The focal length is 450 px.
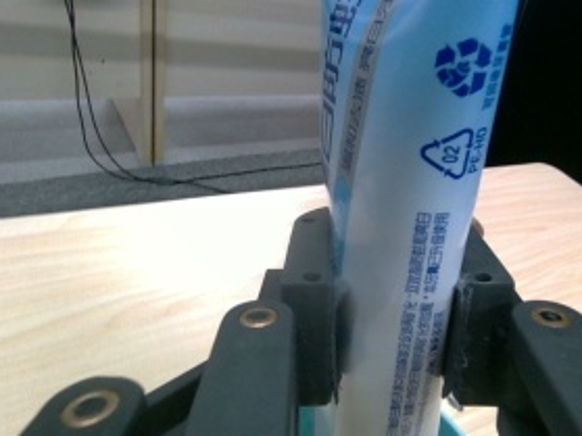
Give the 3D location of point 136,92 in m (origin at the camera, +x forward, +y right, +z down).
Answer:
(1.369, -0.446, -0.365)

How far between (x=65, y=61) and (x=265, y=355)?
1.36m

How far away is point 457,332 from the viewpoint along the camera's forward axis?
3.09 inches

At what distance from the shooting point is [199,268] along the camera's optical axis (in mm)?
333

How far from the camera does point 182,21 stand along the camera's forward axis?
129.3 cm

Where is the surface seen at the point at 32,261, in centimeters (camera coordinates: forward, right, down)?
(31.2, -16.7, 2.9)

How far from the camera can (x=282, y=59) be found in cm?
151.5

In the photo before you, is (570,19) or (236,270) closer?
(236,270)

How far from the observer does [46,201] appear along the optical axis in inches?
52.18

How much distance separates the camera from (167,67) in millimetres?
1362

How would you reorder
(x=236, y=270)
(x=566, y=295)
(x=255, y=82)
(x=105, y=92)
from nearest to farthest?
(x=236, y=270)
(x=566, y=295)
(x=105, y=92)
(x=255, y=82)

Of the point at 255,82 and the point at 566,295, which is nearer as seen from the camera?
the point at 566,295

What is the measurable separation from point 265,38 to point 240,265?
1.25m

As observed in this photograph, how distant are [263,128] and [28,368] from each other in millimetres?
1671

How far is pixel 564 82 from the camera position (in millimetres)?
1164

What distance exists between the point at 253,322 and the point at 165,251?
28.0cm

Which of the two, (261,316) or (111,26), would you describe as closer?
(261,316)

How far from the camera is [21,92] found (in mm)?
1224

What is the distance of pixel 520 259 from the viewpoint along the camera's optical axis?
0.41 metres

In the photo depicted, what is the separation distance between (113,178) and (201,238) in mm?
1200

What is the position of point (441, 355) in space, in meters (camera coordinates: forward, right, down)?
(0.082, 0.028, 0.026)

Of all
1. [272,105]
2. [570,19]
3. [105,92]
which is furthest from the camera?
[272,105]

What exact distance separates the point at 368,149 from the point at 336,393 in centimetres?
4.7
